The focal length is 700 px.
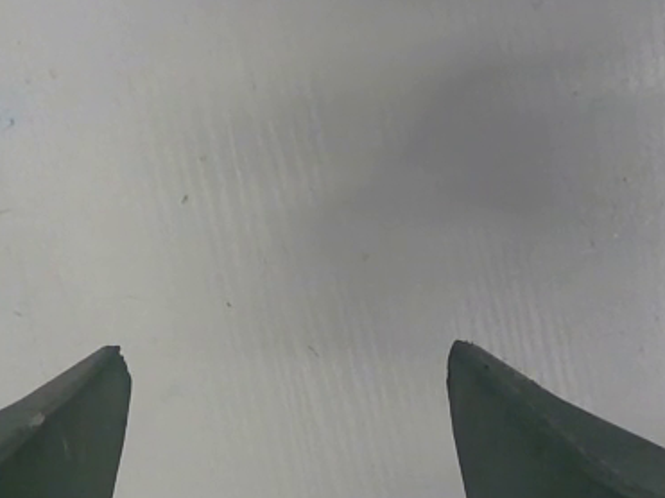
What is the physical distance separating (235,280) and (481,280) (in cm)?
8.3

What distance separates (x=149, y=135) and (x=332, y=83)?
0.07 metres

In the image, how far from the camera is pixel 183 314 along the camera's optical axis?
0.827 feet

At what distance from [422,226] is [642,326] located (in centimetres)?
6.8

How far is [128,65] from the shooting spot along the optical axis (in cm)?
23.4

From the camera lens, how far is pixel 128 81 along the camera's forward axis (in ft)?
0.77

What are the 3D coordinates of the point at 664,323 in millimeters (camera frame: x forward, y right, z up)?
(199, 92, -21)

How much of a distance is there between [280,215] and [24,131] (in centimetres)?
10.6

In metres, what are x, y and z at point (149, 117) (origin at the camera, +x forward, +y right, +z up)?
(0.236, -0.062, 0.045)

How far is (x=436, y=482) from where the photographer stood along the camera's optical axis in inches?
9.23

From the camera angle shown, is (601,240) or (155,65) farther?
(155,65)

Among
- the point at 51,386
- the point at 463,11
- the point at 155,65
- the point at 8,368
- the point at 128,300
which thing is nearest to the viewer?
the point at 51,386

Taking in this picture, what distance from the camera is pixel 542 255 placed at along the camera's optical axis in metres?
0.20

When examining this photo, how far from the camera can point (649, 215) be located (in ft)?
0.63

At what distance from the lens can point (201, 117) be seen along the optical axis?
23.0cm

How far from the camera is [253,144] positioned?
0.743 feet

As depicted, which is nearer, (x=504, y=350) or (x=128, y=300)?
(x=504, y=350)

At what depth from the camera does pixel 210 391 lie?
256 mm

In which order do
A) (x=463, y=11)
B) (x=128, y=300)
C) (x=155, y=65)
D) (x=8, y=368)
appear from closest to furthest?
(x=463, y=11) → (x=155, y=65) → (x=128, y=300) → (x=8, y=368)

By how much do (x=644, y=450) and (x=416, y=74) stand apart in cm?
13.8

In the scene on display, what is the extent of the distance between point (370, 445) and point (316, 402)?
2.4cm

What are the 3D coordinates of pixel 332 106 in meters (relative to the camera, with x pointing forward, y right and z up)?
(0.215, 0.000, 0.043)

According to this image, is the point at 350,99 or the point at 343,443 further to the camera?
the point at 343,443
